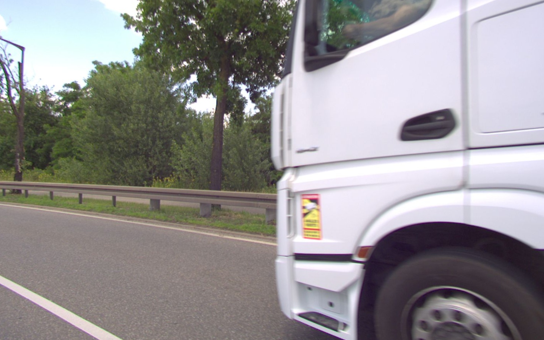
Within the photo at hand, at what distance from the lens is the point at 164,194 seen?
18078 mm

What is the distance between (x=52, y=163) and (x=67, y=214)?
26.6m

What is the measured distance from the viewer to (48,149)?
3706 centimetres

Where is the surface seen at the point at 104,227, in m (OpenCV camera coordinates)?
(-4.57, 1.53, 9.80)

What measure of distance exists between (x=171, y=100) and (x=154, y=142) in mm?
2570

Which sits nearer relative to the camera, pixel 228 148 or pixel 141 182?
pixel 228 148

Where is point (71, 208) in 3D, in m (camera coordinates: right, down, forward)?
(-8.09, 1.52, 14.41)

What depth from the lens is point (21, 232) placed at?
936 centimetres

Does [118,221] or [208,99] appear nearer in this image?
[208,99]

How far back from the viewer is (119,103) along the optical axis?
19663mm

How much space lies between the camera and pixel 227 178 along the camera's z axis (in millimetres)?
17495

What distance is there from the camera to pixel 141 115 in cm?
1865

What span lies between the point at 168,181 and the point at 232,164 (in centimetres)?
578

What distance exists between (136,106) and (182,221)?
9.85 metres

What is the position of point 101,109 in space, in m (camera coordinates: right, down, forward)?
(-9.26, -3.19, 19.33)

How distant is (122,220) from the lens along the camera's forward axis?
11337 millimetres

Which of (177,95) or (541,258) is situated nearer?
(541,258)

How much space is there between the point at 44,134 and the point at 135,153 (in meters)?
27.3

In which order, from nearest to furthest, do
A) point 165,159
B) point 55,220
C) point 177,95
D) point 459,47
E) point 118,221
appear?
point 459,47 → point 118,221 → point 55,220 → point 165,159 → point 177,95

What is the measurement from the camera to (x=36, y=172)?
3703 centimetres

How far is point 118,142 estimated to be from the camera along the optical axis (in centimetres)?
1802

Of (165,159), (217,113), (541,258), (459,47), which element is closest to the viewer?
(541,258)

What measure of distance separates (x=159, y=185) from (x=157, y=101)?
4.44m
